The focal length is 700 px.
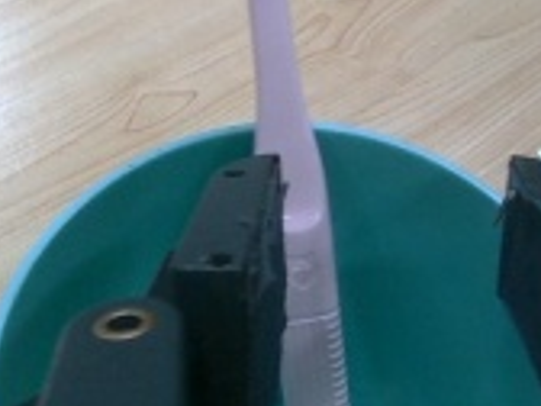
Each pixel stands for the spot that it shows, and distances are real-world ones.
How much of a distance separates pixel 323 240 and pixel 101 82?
0.181m

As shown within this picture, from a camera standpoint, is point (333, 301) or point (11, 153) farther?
point (11, 153)

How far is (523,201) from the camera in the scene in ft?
0.307

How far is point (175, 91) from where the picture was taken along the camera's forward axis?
0.888 ft

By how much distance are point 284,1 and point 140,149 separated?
14.9 centimetres

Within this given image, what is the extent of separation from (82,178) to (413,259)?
5.57 inches

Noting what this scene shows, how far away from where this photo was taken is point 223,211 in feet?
0.291

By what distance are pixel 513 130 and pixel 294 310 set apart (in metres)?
0.186

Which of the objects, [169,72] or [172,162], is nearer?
[172,162]

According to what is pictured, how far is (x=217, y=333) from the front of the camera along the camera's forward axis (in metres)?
0.076

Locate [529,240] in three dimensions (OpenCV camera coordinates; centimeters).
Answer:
(3.5, 0.5, 9.1)

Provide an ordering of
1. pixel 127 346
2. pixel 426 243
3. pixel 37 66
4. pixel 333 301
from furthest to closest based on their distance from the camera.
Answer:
pixel 37 66
pixel 426 243
pixel 333 301
pixel 127 346

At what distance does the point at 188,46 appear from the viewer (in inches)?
11.30

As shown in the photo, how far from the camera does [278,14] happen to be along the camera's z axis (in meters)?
0.112

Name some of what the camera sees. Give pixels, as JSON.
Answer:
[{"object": "teal cup", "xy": [107, 265]}]

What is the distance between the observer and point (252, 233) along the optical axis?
8.4 centimetres

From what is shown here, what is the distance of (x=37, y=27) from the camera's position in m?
0.290

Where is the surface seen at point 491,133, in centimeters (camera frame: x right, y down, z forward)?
(8.6, -2.7, 26.4)
